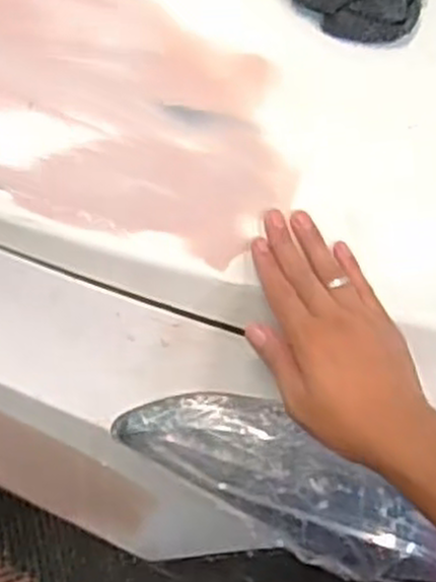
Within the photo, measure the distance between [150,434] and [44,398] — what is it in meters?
0.09

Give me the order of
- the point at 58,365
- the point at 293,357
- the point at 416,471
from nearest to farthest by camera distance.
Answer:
the point at 416,471, the point at 293,357, the point at 58,365

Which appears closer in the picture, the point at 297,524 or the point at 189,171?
the point at 189,171

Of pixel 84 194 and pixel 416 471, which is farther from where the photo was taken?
pixel 84 194

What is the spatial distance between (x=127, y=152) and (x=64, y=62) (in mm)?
85

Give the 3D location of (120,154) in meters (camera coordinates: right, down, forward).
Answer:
(-0.073, -0.101, 0.585)

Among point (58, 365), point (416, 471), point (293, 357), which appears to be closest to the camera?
point (416, 471)

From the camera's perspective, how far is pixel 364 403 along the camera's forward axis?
493mm

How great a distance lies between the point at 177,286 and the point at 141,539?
27.8cm

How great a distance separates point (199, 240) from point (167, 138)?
8.0 cm

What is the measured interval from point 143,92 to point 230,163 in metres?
0.09

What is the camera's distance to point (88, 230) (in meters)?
0.58

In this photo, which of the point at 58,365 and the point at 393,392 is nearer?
the point at 393,392

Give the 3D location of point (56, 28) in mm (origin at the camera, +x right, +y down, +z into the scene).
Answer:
(-124, -199, 591)

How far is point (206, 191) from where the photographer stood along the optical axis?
583 millimetres

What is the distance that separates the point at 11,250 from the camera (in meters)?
0.59

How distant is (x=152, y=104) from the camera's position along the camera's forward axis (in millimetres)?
591

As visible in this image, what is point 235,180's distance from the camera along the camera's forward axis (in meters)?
0.58

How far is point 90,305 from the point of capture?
60.4 centimetres

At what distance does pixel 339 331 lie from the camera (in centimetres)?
53.3

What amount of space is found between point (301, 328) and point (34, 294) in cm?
20.1

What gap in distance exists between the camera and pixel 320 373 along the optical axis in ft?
1.70

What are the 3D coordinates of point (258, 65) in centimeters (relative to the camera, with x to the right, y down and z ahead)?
(3.1, -17.5, 60.1)
